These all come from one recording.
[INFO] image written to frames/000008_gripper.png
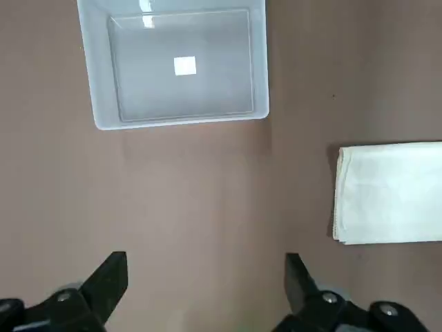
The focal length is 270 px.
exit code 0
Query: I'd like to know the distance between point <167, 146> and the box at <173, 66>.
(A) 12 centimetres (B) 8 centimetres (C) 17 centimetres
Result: (C) 17 centimetres
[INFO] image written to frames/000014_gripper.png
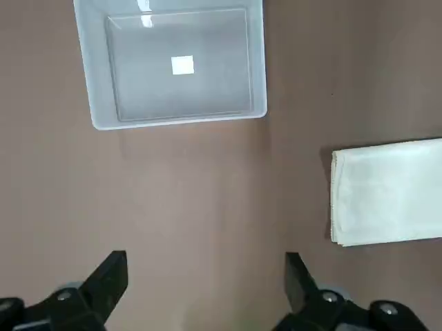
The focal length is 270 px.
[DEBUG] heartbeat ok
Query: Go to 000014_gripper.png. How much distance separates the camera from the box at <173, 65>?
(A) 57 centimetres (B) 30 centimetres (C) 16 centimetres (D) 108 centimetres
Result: (A) 57 centimetres
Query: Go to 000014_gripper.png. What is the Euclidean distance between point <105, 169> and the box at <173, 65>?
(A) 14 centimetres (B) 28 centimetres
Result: (B) 28 centimetres
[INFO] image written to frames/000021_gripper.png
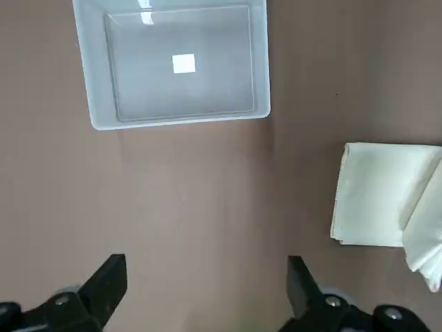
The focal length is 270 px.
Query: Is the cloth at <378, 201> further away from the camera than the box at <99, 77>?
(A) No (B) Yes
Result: (B) Yes
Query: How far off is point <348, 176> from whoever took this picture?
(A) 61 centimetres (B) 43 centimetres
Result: (A) 61 centimetres
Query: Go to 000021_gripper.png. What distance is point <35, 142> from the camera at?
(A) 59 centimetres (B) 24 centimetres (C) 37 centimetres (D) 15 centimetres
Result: (A) 59 centimetres
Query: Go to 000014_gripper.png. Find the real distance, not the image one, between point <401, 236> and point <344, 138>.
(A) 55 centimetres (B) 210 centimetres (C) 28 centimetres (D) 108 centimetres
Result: (C) 28 centimetres
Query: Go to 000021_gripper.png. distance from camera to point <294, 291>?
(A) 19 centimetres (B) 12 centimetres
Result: (B) 12 centimetres
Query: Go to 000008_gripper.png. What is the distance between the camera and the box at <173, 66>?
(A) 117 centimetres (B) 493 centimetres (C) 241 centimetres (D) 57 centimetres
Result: (D) 57 centimetres
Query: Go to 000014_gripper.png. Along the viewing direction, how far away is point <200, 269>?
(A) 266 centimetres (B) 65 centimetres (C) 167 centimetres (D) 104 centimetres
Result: (B) 65 centimetres
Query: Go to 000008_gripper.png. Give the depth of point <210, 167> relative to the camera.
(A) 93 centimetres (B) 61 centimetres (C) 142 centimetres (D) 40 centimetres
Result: (B) 61 centimetres
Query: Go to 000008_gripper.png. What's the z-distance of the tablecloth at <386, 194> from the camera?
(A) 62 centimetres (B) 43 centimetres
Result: (A) 62 centimetres
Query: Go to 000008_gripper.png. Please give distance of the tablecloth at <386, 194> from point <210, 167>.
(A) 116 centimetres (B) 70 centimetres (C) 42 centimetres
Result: (C) 42 centimetres
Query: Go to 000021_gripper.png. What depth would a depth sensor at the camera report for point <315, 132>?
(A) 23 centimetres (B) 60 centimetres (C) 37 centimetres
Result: (B) 60 centimetres
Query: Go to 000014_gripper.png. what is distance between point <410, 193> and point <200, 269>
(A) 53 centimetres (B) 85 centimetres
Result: (A) 53 centimetres
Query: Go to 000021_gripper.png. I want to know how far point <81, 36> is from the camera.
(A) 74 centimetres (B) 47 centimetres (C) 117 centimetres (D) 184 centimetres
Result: (B) 47 centimetres
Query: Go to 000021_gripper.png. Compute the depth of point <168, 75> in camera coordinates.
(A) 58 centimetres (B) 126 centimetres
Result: (A) 58 centimetres
